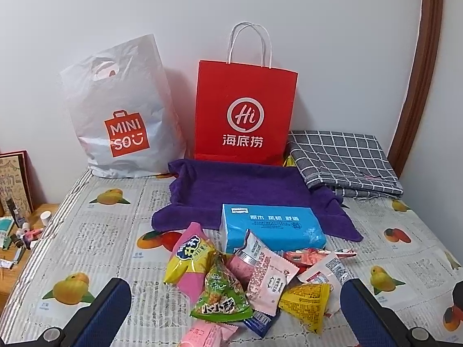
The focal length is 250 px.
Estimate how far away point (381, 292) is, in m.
0.34
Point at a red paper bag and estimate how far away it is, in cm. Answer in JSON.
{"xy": [244, 113], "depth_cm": 54.6}
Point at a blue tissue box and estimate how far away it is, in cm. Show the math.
Position in the image: (271, 227)
Endpoints: (222, 228), (321, 228)
Size in the image = 321 - 222 = 99 px
True size ≈ 15.5 cm
Distance from the camera = focal length × true size / size in the image = 250 × 15.5 / 99 = 39.1 cm
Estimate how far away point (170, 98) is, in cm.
52.6
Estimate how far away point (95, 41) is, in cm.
46.4
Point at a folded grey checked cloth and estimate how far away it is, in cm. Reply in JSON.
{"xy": [343, 162], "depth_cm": 65.8}
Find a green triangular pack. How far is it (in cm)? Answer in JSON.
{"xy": [220, 300], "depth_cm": 26.5}
